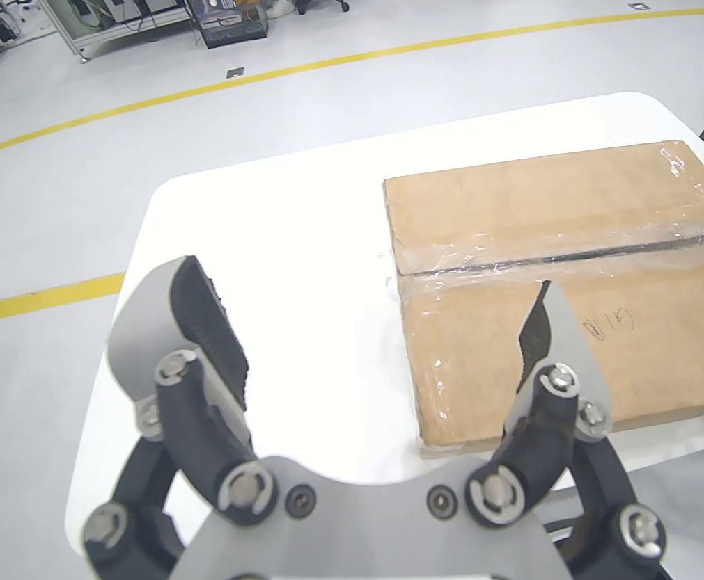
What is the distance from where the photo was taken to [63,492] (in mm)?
979

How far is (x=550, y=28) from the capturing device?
6.181 feet

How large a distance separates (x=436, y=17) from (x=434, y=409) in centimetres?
281.4

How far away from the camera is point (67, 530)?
0.364 metres

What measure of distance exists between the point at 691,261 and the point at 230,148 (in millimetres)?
1837

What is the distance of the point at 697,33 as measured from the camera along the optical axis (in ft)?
5.585

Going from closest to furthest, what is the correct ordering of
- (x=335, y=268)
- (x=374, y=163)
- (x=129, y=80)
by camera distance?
1. (x=335, y=268)
2. (x=374, y=163)
3. (x=129, y=80)

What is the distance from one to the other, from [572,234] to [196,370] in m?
0.275

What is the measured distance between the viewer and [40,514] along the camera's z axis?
3.130 feet

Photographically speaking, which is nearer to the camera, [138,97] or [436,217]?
[436,217]

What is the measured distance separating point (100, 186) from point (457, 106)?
1862mm

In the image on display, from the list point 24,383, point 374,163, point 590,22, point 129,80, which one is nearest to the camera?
point 374,163

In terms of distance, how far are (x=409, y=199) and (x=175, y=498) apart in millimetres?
393

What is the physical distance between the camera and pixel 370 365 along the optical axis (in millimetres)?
403

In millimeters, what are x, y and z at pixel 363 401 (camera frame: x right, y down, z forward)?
(13, 126, 385)

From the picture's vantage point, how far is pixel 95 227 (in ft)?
5.008

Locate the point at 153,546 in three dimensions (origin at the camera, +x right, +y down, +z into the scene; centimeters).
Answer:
(-4.1, 5.3, 7.0)

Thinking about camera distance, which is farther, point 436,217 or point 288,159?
point 288,159

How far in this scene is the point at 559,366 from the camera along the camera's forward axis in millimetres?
83

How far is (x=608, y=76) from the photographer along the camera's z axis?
5.173 ft

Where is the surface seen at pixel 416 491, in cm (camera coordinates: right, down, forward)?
(1.2, 3.7, 6.2)

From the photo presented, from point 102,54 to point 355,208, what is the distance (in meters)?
3.405

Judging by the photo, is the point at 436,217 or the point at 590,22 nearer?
the point at 436,217
